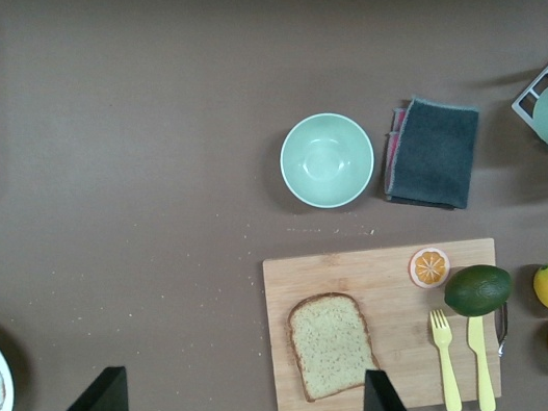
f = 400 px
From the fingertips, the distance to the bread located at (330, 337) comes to 41.2cm.
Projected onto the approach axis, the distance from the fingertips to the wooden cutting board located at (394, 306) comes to 39.9cm.
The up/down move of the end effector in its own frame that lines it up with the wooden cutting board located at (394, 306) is 9.2cm down.
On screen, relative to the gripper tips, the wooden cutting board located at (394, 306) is higher.
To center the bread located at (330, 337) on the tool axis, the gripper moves 8.9cm to the right and 13.1cm down.
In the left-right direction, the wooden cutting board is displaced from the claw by 18.3cm to the right.
